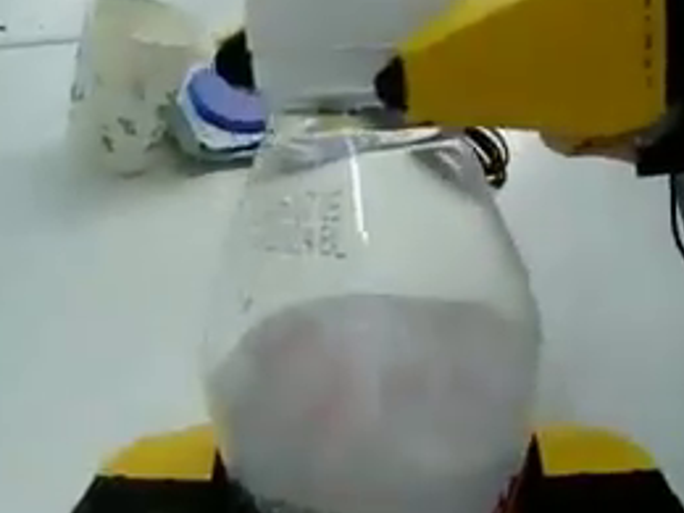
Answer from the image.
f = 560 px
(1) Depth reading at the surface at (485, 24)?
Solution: 6.1 centimeters.
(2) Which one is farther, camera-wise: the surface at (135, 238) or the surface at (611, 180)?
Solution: The surface at (611, 180).
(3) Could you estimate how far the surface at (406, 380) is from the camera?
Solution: 7.1 centimeters.
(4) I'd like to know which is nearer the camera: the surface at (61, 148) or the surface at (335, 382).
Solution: The surface at (335, 382).
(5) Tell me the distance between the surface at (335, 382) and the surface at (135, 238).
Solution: 20.2 centimeters.
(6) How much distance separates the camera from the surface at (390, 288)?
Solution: 6.9 centimeters.
